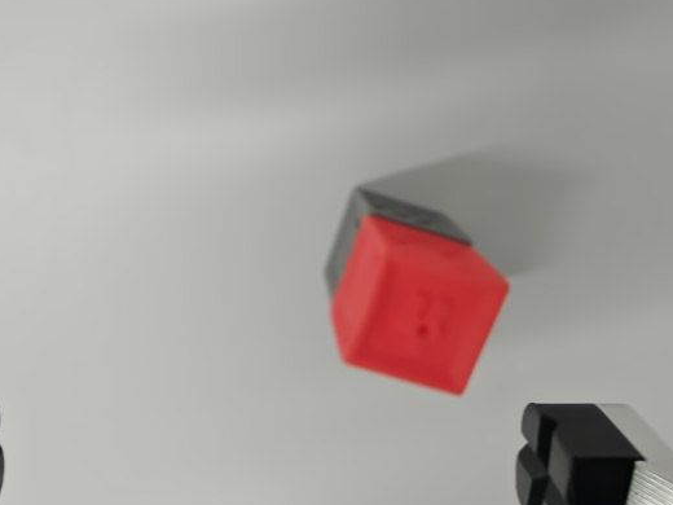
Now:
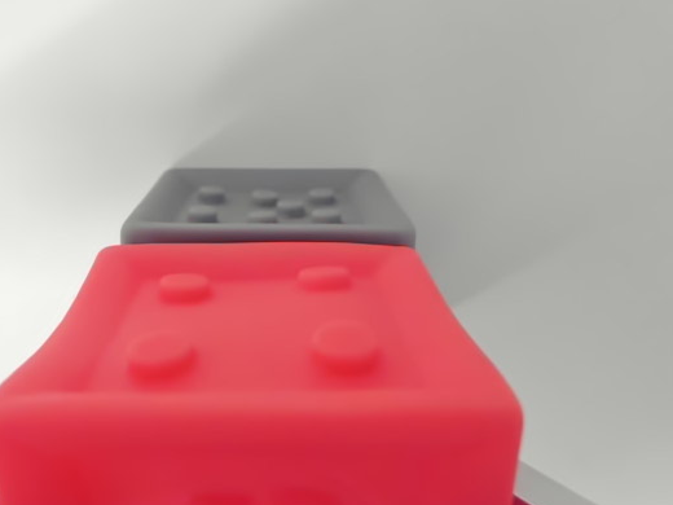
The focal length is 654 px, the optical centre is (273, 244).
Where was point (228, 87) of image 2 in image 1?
[396, 160]
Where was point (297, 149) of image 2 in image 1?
[415, 195]
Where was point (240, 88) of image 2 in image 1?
[401, 162]
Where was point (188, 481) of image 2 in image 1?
[425, 282]
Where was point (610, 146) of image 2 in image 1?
[545, 234]
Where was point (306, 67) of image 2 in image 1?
[432, 162]
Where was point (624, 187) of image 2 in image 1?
[546, 254]
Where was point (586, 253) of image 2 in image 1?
[522, 278]
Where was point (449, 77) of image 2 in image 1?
[490, 185]
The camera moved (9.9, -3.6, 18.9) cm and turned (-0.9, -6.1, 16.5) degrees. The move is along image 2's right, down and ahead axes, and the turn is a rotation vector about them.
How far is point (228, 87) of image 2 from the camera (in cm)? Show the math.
In image 1: (396, 160)
Lens distortion: small
Without the rotation = (396, 160) rotated by (0.9, 6.1, -16.5) degrees = (438, 105)
Shift in x = 438 − 228 = 210 px
Pixels from centre = 438 − 273 = 165 px
Depth = (focal length × move right − pixels from centre × move ahead) / shift = (654 × 9.9 − 165 × 18.9) / 210 = (6474.6 − 3118.5) / 210 = 3356.1 / 210 = 16.0 cm
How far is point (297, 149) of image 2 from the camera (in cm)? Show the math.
In image 1: (415, 195)
Lens distortion: small
Without the rotation = (415, 195) rotated by (0.9, 6.1, -16.5) degrees = (467, 134)
Shift in x = 467 − 297 = 170 px
Pixels from centre = 467 − 273 = 194 px
Depth = (focal length × move right − pixels from centre × move ahead) / shift = (654 × 9.9 − 194 × 18.9) / 170 = (6474.6 − 3666.6) / 170 = 2808 / 170 = 16.5 cm
